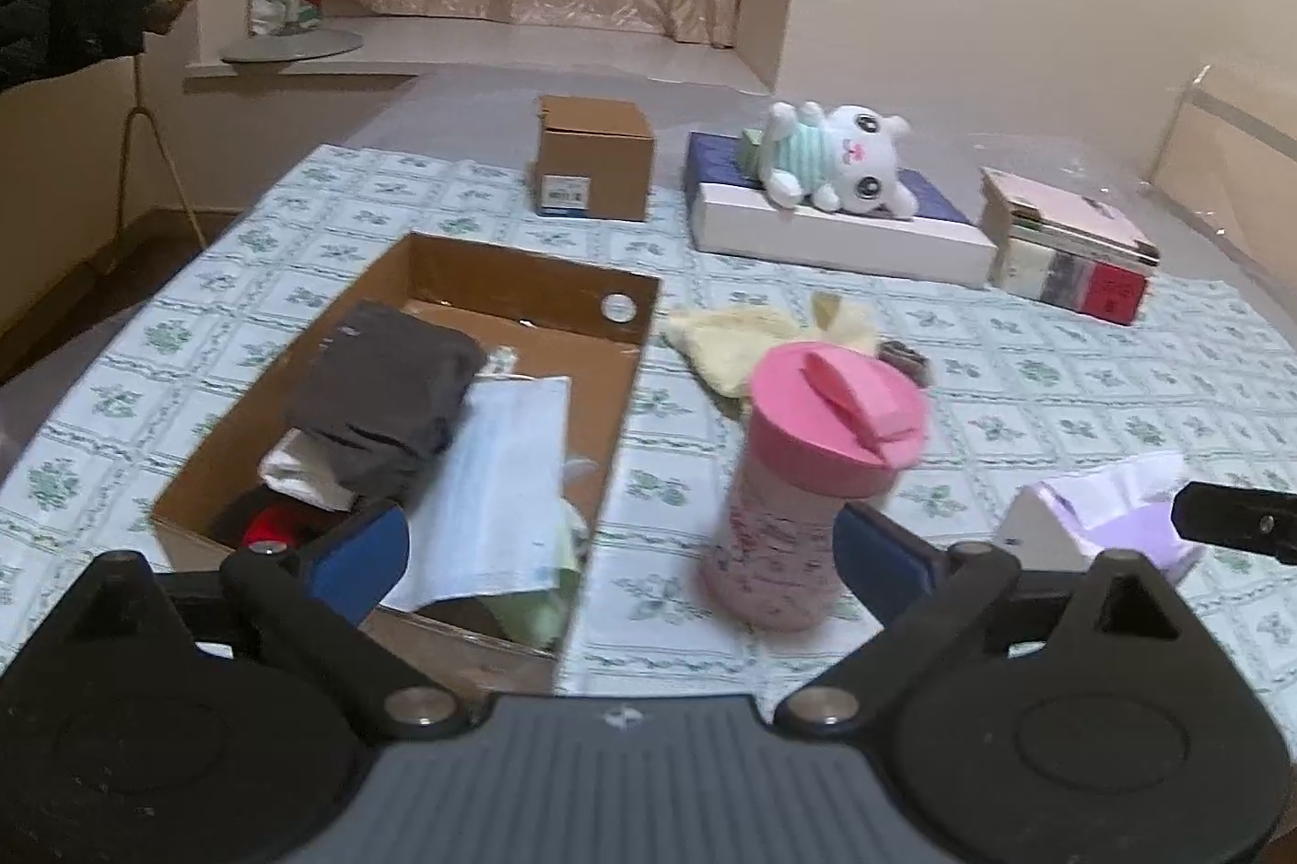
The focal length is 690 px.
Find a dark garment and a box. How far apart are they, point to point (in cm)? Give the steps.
Dark garment: at (381, 396), depth ≈ 33.0 cm
Box: at (596, 147), depth ≈ 73.4 cm
Gap in the image plane ≈ 25.6 cm
Depth gap = 73.4 - 33.0 = 40.4 cm
Straight-line distance = sqrt(gap in the image plane^2 + depth gap^2) = sqrt(25.6^2 + 40.4^2) = 47.8 cm
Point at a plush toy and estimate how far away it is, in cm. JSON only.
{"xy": [836, 159], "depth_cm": 70.4}
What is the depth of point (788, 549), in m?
0.323
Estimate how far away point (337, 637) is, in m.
0.070
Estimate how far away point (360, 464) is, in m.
0.306
